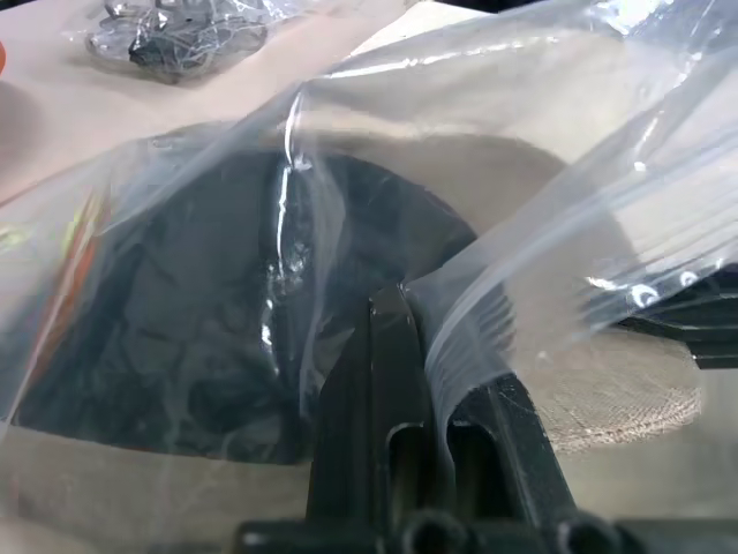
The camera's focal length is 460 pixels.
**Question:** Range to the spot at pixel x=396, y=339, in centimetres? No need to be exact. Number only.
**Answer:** 7

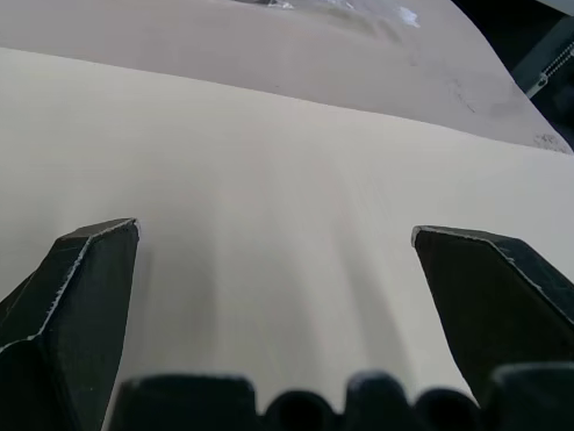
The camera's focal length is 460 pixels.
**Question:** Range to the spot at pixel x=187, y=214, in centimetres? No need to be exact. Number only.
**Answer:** 13

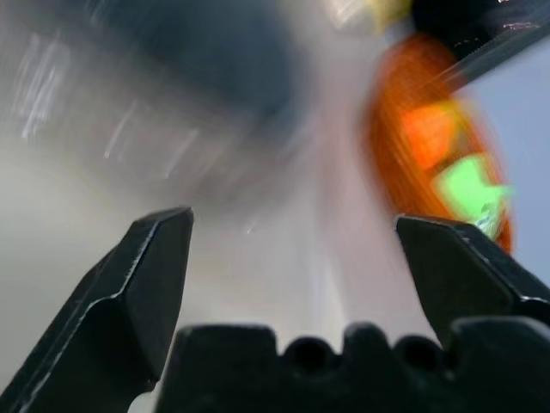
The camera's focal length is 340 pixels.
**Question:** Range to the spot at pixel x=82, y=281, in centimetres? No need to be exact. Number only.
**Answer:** 6

